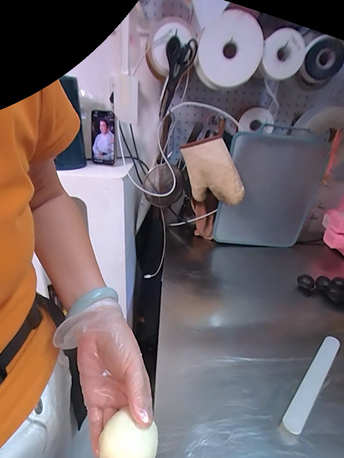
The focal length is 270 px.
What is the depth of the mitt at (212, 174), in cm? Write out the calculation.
Edge pixels: (213, 136), (232, 205)
True size parallel to the image plane ≈ 20.6 cm
Size in pixels = √((232 − 213)² + (205 − 136)²) = 72 px
Depth = focal length × true size / size in pixels = 270 × 20.6 / 72 = 77.2 cm
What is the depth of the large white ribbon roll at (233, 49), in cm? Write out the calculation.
Edge pixels: (229, 9), (229, 89)
True size parallel to the image plane ≈ 20.8 cm
Size in pixels = 89 − 9 = 80 px
Depth = focal length × true size / size in pixels = 270 × 20.8 / 80 = 70.2 cm
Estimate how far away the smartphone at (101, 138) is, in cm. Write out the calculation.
Edge pixels: (102, 111), (103, 164)
True size parallel to the image plane ≈ 16.9 cm
Size in pixels = √((103 − 102)² + (164 − 111)²) = 53 px
Depth = focal length × true size / size in pixels = 270 × 16.9 / 53 = 86.1 cm
